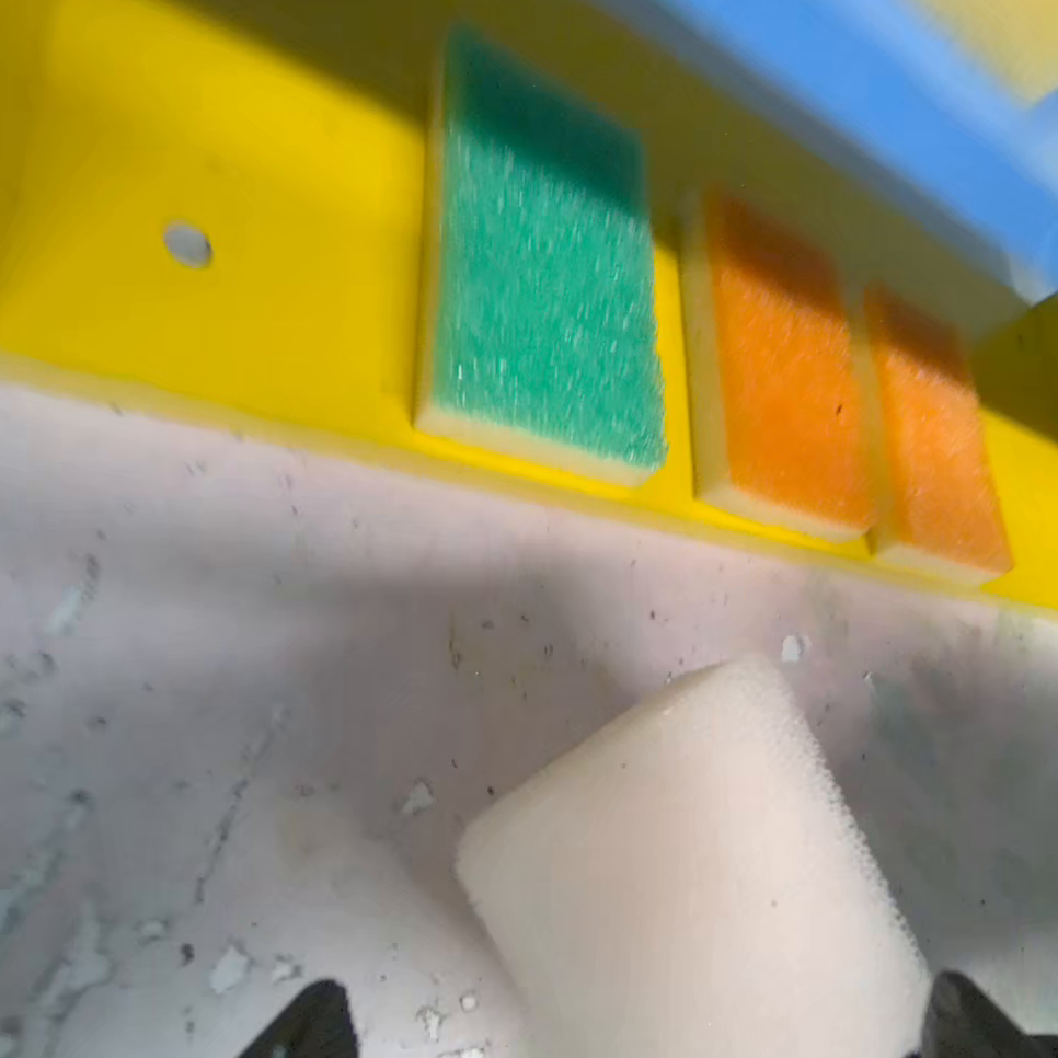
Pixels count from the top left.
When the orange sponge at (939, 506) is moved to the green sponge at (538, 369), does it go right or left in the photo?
left
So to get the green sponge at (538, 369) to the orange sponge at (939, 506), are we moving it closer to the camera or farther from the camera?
farther
